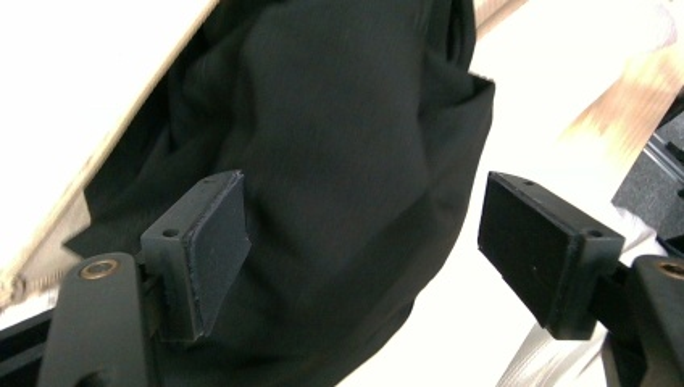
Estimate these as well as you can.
how far between pixel (425, 357) and pixel (541, 158)
(Unit: centimetres)
14.8
how far between pixel (649, 120) and pixel (621, 39)
(Unit: centimetres)
6.6
how far between pixel (565, 60) and pixel (492, 131)
(Unit: centimetres)
8.8
From this vantage point, how far off is pixel (649, 120) in centimetres?
25.7
Quick one: how much further out is pixel (565, 60) than pixel (473, 224) in centimetres?
3.8
distance camera pixel (621, 39)
(Unit: centimetres)
26.6
Looking at this photo, is pixel (492, 131) or pixel (425, 357) farther from where the picture was taken?
pixel (492, 131)
60 cm — is pixel (541, 158) closer than that to the camera? Yes or no?
Yes.
